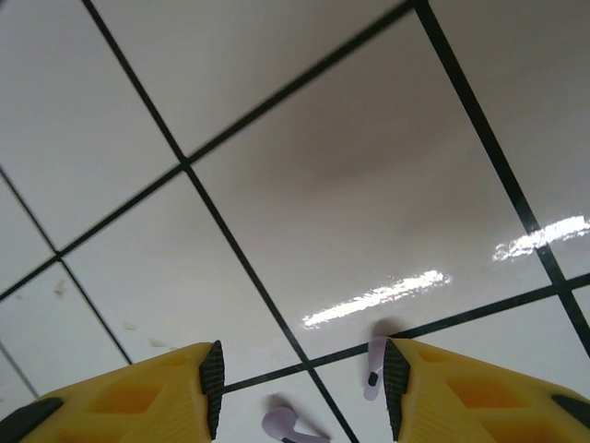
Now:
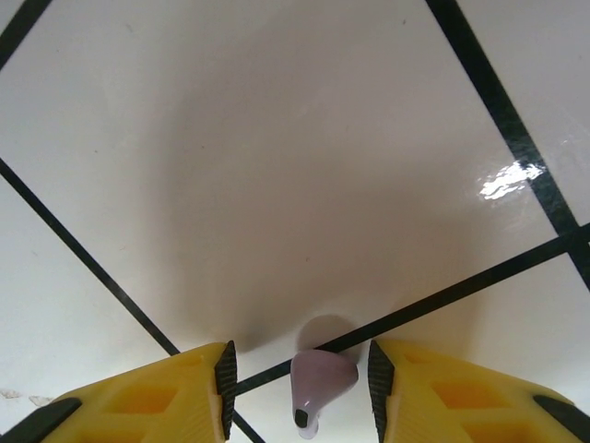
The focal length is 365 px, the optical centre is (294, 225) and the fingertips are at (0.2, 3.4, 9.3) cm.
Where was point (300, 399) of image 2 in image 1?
[373, 365]
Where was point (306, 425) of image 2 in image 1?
[375, 384]
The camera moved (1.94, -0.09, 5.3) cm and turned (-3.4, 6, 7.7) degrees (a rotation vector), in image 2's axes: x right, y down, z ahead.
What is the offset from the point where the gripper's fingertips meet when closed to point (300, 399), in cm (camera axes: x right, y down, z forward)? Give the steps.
In image 1: (373, 365)
Lens distortion: small
With the camera's turn undone = (373, 365) rotated by (3.4, -6, -7.7) degrees = (348, 330)
Disparity in y = 330 − 399 = -69 px
Pixels from centre = 330 − 225 = 105 px
Depth = (focal length × move down − pixels from centre × move ahead) / disparity = (365 × (-0.09) − 105 × 5.3) / (-69) = (-32.85 − 556.5) / (-69) = -589.35 / (-69) = 8.5 cm
Right of the camera = (x − centre x) × depth / focal length = (300 − 294) × 8.5 / 365 = 0.1 cm
Down from the camera = (y − centre y) × depth / focal length = (399 − 225) × 8.5 / 365 = 4.1 cm
Offset = (right, down, depth) − fingertips = (0.1, 4.1, 8.5) − (0.2, 3.4, 9.3) = (-0.1, 0.7, -0.8) cm
Would closing now pinch that exact spot? yes
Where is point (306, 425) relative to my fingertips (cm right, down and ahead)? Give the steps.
In image 1: (375, 384)
Lens distortion: small
With the camera's turn undone = (375, 384) rotated by (3.4, -6, -7.7) degrees = (353, 347)
Disparity in y = 347 − 425 = -78 px
Pixels from centre = 347 − 225 = 122 px
Depth = (focal length × move down − pixels from centre × move ahead) / disparity = (365 × (-0.09) − 122 × 5.3) / (-78) = (-32.85 − 646.6) / (-78) = -679.45 / (-78) = 8.7 cm
Right of the camera = (x − centre x) × depth / focal length = (306 − 294) × 8.7 / 365 = 0.3 cm
Down from the camera = (y − centre y) × depth / focal length = (425 − 225) × 8.7 / 365 = 4.8 cm
Offset = (right, down, depth) − fingertips = (0.3, 4.8, 8.7) − (0.2, 3.4, 9.3) = (0.1, 1.4, -0.6) cm
Would closing now pinch that exact spot? yes
